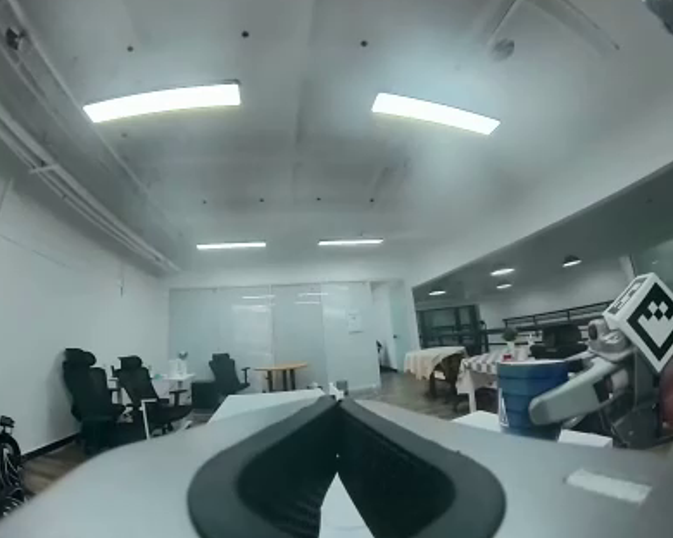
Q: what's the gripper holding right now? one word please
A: nothing
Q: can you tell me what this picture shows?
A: it's a wide-angle view from a gripper with dark fingers in a bright office-like room, with black chairs, tables, ceiling lights, and another robot gripper by a blue container on the right.
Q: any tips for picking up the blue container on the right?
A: grip its sides gently, keep it upright
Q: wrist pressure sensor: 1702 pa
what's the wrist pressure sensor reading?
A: 1702 pa
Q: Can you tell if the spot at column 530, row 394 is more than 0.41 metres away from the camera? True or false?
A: false
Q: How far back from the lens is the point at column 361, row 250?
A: around 6.28 metres
